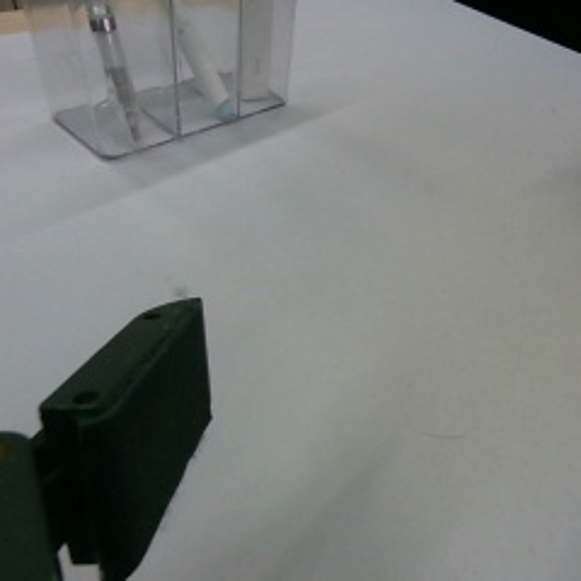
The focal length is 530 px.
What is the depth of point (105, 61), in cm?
23.1
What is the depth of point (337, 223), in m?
0.259
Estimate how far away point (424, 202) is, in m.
0.286
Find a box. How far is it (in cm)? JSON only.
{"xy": [163, 73], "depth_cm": 25.7}
